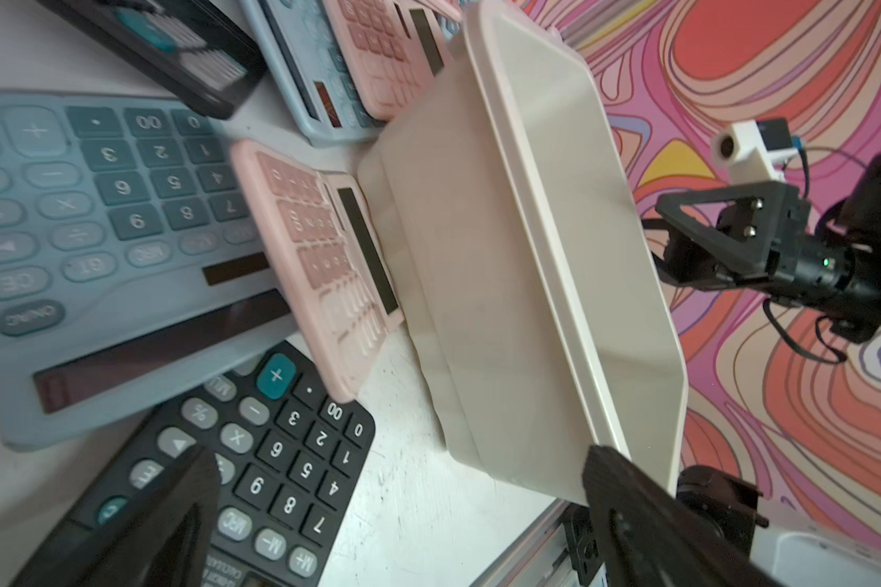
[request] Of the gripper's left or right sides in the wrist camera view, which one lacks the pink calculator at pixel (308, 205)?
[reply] right
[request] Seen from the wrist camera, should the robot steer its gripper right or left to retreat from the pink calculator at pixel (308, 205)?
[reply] right
